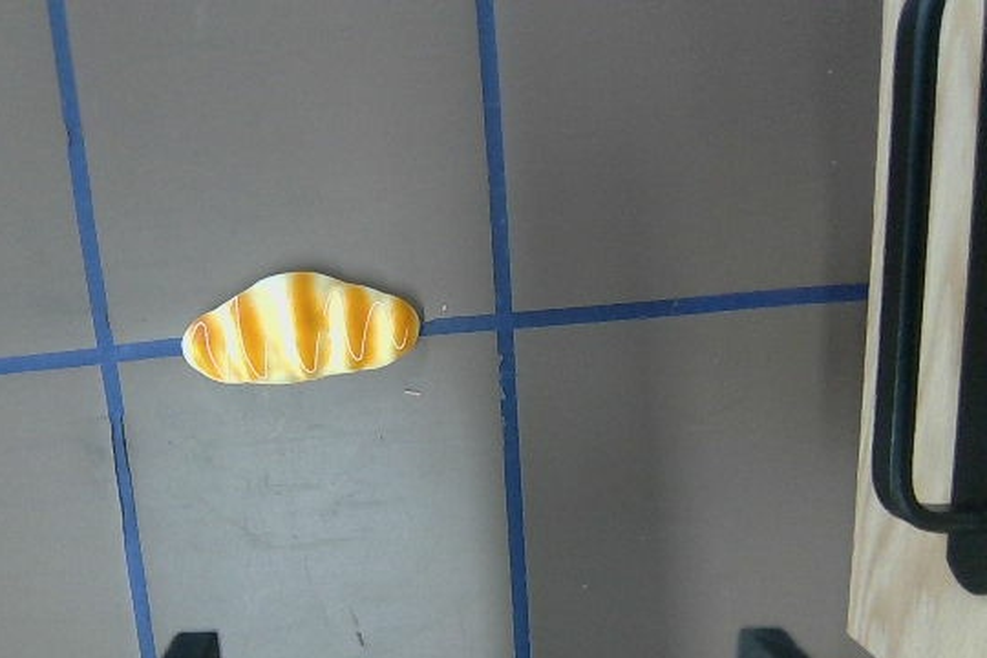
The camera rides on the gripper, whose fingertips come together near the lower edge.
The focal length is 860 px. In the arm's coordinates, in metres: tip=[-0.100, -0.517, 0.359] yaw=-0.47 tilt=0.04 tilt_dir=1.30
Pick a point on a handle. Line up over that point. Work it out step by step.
Handle: at (914, 275)
Going straight down, the gripper lands at: (455, 402)
Gap right in the image ~ 0.139 m
Gap up in the image ~ 0.068 m
Image right, in the arm's axes = (cos(yaw), sin(yaw)) = (cos(-0.47), sin(-0.47)) = (0.892, -0.453)
Image up, in the arm's axes = (-sin(yaw), cos(yaw)) = (0.453, 0.892)
Move = gap right * image right + gap up * image up = 0.139 * (0.892, -0.453) + 0.068 * (0.453, 0.892) = (0.155, -0.002) m
Goal = tip + move = (-0.100, -0.517) + (0.155, -0.002) = (0.055, -0.519) m
Length of the move = sqrt(0.155**2 + (-0.002)**2) = 0.155 m
Lined up before the move (within 0.02 m)? 0.155 >= 0.02, so no
